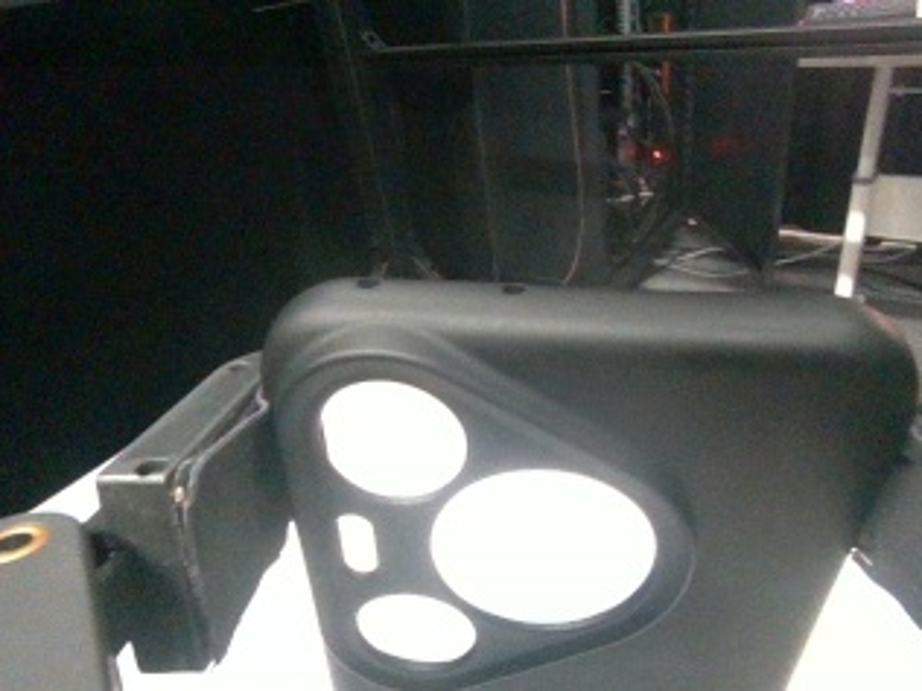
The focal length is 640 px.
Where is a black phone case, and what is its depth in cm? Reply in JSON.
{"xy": [579, 482], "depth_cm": 7.9}
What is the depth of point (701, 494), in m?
0.079
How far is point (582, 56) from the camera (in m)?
1.050
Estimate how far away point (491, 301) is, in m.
0.075
